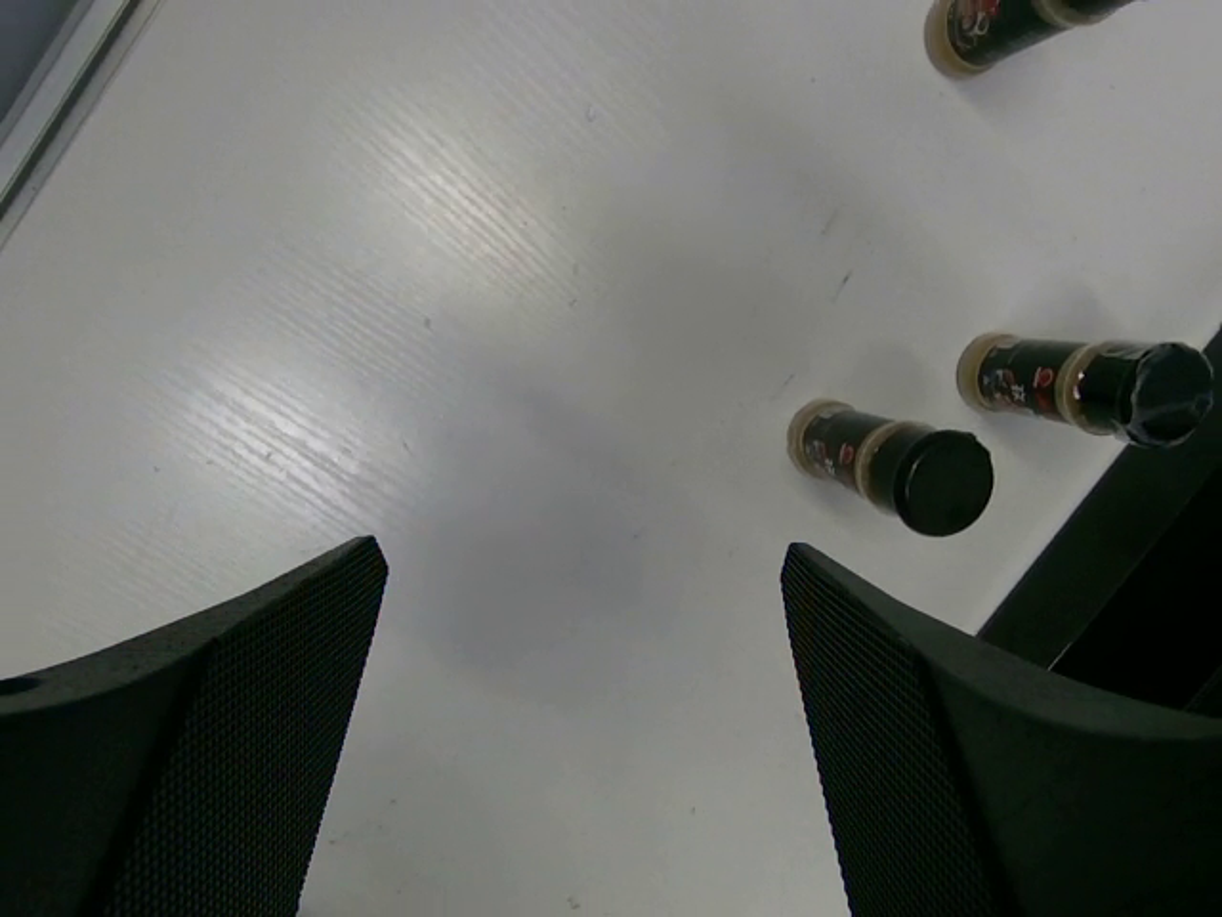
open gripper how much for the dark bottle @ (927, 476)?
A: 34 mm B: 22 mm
A
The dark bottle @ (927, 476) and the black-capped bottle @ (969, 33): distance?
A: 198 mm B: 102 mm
A
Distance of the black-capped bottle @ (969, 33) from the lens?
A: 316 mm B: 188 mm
A
